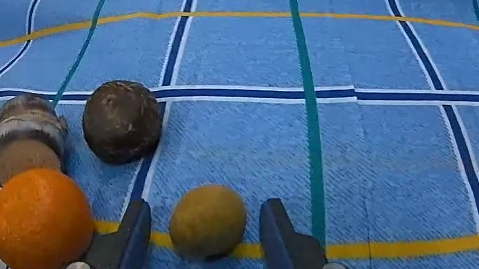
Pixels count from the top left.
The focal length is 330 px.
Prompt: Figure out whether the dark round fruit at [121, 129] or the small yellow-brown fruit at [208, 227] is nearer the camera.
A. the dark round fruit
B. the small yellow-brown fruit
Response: B

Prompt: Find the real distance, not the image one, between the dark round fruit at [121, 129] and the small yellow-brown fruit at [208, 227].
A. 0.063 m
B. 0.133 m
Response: A

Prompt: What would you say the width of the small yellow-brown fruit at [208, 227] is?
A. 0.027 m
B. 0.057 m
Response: A

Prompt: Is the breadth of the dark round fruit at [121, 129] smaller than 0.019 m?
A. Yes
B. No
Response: B

